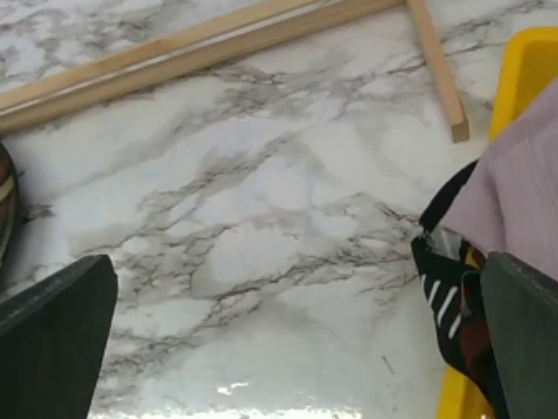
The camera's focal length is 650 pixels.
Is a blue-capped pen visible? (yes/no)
no
